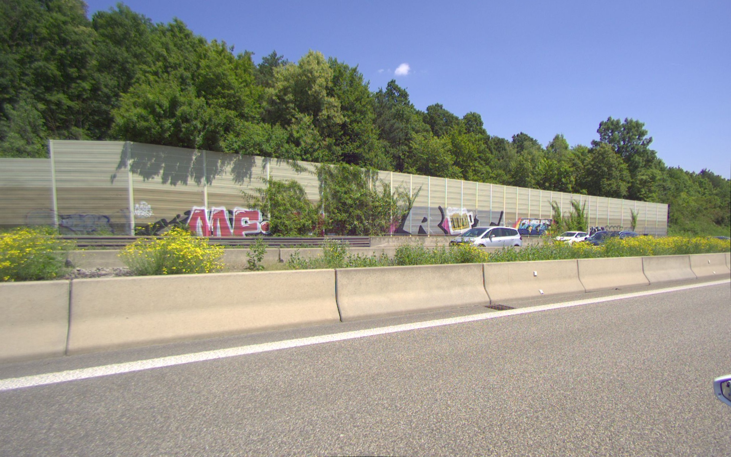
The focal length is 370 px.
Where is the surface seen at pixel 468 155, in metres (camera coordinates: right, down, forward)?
(13.07, -9.56, 49.07)

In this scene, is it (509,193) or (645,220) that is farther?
(645,220)

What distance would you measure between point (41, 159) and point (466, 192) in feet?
102

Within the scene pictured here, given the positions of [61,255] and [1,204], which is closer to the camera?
[61,255]

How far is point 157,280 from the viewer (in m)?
4.94

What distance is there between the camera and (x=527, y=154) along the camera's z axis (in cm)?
5448

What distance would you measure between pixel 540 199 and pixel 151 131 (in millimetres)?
37399

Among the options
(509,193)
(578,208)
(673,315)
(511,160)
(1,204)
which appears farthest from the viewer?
(511,160)

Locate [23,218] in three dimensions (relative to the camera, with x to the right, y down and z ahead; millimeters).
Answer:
(-19518, -716, 21206)

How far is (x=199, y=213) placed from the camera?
23802 millimetres

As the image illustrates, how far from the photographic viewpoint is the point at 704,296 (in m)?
9.08

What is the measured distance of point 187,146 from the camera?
23227mm

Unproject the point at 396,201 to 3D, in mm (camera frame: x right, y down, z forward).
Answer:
(2300, -2358, 31034)

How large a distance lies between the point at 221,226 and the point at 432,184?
17.8 meters

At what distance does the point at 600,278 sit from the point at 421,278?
6.28m

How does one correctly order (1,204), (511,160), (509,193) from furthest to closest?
(511,160)
(509,193)
(1,204)

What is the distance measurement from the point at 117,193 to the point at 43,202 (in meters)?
3.98

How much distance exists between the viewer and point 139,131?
2201 centimetres

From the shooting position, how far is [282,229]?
25785mm

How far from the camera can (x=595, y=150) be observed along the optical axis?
56.3 m

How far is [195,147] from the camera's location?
2346 cm

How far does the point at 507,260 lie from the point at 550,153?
6066cm

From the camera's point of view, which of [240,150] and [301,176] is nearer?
[240,150]
